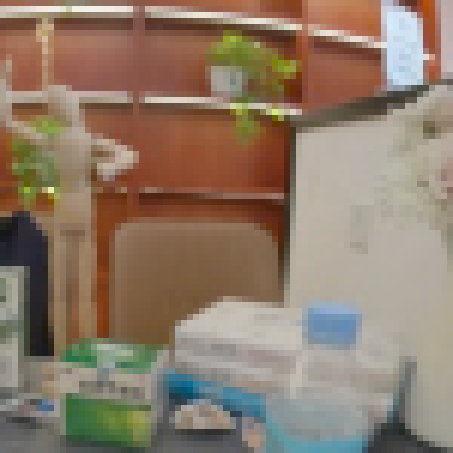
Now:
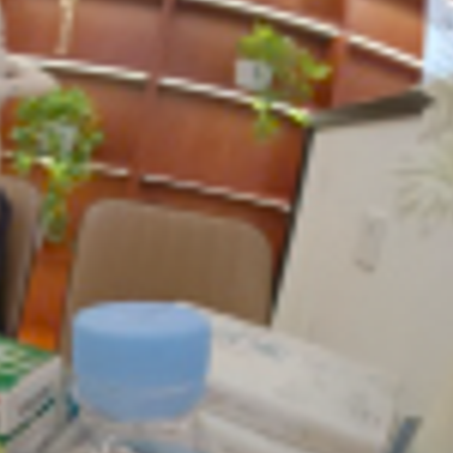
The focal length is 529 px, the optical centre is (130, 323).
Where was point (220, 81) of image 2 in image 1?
[197, 91]
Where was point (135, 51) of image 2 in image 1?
[114, 73]
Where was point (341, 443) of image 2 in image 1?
[367, 376]
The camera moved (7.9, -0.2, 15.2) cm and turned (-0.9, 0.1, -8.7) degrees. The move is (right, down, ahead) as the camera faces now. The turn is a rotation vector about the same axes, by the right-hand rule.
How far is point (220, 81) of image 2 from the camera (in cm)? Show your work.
In image 1: (197, 91)
Lens distortion: too large to triangulate
Depth ≈ 212.8 cm
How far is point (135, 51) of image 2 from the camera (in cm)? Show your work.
In image 1: (114, 73)
Lens distortion: too large to triangulate
Depth ≈ 208.7 cm
